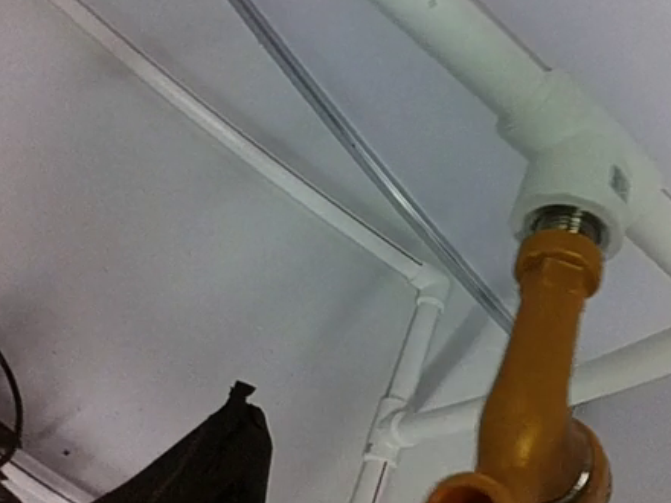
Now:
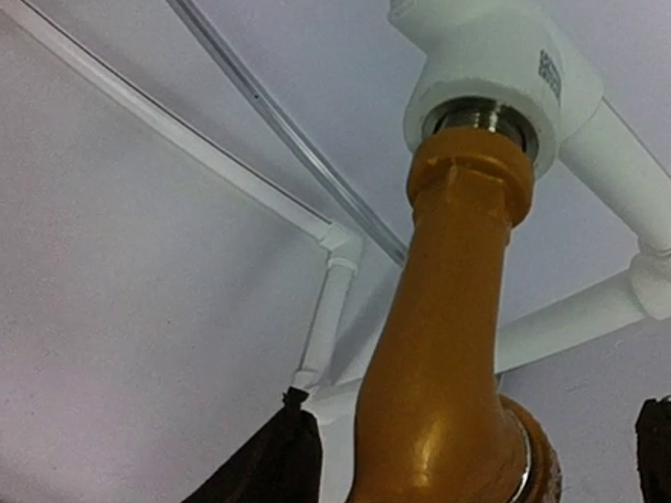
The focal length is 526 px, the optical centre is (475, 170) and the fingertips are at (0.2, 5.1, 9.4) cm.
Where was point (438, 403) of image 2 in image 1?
[533, 417]
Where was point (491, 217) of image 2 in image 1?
[573, 294]
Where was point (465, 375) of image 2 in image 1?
[550, 401]
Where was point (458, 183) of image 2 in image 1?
[550, 270]
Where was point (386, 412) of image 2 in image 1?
[499, 421]
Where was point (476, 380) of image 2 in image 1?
[557, 404]
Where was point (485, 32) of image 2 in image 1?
[571, 152]
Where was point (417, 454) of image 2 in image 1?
[519, 448]
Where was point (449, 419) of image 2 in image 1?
[539, 428]
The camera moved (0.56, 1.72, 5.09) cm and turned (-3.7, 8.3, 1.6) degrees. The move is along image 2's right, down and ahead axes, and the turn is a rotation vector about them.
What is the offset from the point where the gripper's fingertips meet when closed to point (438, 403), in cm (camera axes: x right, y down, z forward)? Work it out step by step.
In image 1: (533, 417)
Lens distortion: too large to triangulate
Depth ≈ 8.1 cm
Right of the camera ≈ -0.6 cm
Down from the camera ≈ 3.9 cm
Offset = (right, down, depth) - fingertips = (-0.6, 3.9, 8.1) - (0.2, 5.1, 9.4) = (-0.8, -1.2, -1.3) cm
Between the fingers? maybe
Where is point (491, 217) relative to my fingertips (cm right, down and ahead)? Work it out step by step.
In image 1: (573, 294)
Lens distortion: too large to triangulate
Depth ≈ 11.1 cm
Right of the camera = (x - centre x) · depth / focal length = (491 - 475) · 11.1 / 526 = 0.3 cm
Down from the camera = (y - centre y) · depth / focal length = (217 - 170) · 11.1 / 526 = 1.0 cm
Offset = (right, down, depth) - fingertips = (0.3, 1.0, 11.1) - (0.2, 5.1, 9.4) = (0.1, -4.1, 1.7) cm
Between the fingers? no
